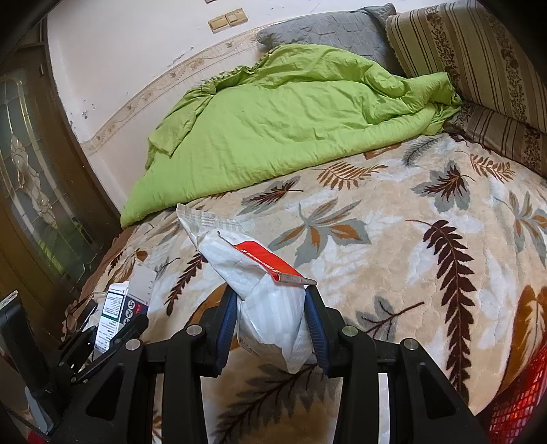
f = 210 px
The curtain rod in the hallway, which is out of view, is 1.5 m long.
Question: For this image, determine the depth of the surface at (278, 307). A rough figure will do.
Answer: I'd estimate 0.10 m.

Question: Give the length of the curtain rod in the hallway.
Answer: 1.5 m

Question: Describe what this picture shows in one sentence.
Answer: A black gripper holds a crumpled white and red plastic item above a bed with a leaf-patterned sheet, with a green blanket and pillows at the far side.

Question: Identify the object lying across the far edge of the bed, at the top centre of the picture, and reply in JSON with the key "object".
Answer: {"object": "green blanket"}

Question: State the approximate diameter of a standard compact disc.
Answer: About 12 cm

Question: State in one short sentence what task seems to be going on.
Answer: A gripper seems to be holding or moving a crumpled white plastic item over a bed.

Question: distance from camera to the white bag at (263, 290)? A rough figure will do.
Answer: Roughly 0.10 m from the viewpoint.

